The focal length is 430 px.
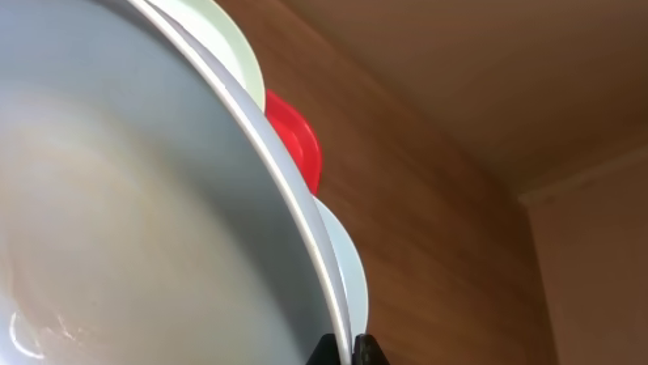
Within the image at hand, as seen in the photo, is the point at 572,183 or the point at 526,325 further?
the point at 572,183

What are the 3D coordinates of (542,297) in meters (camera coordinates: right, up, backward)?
(0.378, -0.199, -0.705)

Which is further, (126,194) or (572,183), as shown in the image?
(572,183)

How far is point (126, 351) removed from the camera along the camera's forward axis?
0.138 meters

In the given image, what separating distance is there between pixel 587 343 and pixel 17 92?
2.503 feet

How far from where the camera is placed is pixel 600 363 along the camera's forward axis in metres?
0.607

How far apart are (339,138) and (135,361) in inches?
15.54

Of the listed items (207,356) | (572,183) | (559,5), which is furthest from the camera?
(572,183)

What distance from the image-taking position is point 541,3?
51.9 centimetres

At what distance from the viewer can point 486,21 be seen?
1.788ft

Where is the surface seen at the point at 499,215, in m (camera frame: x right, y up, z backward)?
(0.307, -0.057, -0.724)

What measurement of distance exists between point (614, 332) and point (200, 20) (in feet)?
2.303

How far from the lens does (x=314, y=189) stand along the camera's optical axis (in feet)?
1.413

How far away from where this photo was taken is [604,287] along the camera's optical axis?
25.48 inches

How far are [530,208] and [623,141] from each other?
0.637 feet

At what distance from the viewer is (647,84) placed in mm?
596

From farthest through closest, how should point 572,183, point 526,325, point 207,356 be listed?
point 572,183 > point 526,325 > point 207,356

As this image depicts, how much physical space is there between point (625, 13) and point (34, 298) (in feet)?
2.151

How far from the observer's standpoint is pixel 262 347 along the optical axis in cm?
12.2

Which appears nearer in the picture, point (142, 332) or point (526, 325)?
point (142, 332)

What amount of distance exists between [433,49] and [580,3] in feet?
0.607

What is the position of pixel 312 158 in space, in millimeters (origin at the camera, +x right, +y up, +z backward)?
(-11, 24, -444)

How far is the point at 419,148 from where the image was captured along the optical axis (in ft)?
2.064
